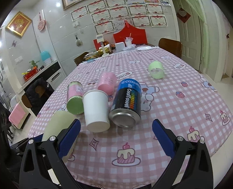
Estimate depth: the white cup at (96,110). Around 18.9 cm.
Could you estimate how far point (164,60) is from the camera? Somewhere near 44.2 cm.
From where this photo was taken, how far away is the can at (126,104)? I'd say 16.8 cm.
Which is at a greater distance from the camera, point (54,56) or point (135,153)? It's point (54,56).
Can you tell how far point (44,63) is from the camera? The camera is 115.6 cm from point (44,63).
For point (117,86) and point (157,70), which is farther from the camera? Point (117,86) is more distant.
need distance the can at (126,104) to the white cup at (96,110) approx 6.8 cm
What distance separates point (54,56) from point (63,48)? Close to 25.1 cm.
